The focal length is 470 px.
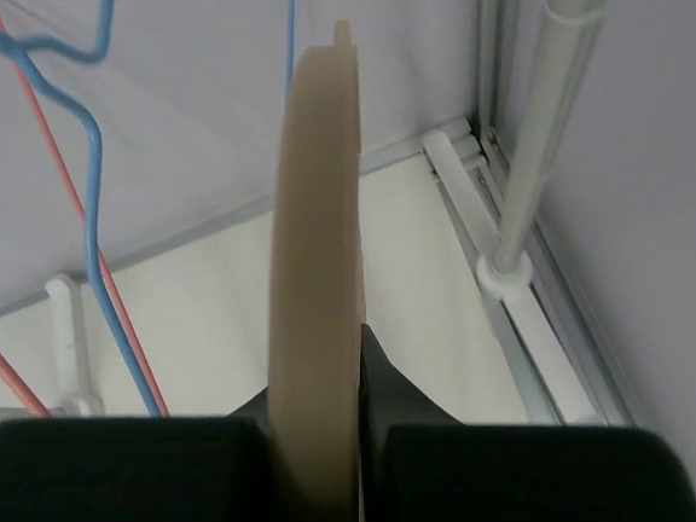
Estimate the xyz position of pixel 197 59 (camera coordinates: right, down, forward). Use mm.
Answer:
(-122, -163, 385)

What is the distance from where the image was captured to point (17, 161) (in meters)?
0.42

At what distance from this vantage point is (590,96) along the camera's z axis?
1.190 ft

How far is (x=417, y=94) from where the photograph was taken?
513 mm

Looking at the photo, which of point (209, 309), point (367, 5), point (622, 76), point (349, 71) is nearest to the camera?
point (349, 71)

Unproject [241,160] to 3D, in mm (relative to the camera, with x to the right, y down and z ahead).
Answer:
(-117, -110, 521)

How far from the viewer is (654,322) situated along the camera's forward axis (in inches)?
14.82

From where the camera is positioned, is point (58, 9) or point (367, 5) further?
point (367, 5)

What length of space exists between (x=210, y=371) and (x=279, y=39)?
366mm

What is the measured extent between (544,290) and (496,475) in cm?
51.7

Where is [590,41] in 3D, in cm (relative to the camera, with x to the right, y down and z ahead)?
(8.8, -8.0, 17.2)

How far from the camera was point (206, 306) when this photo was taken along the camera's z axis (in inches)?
22.77

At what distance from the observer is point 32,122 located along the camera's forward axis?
389 mm

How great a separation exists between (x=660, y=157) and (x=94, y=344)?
0.63 meters

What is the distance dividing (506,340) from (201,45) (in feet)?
1.30

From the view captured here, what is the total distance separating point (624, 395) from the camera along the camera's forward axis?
18.15 inches

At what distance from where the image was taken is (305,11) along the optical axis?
1.231 feet

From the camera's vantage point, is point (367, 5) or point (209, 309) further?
point (209, 309)

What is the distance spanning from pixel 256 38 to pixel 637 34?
27.0cm

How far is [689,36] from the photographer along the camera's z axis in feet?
0.82

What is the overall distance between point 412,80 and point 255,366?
0.36 meters

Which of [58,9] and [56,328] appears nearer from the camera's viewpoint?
[58,9]

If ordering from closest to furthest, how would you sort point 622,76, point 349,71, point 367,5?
point 349,71
point 622,76
point 367,5
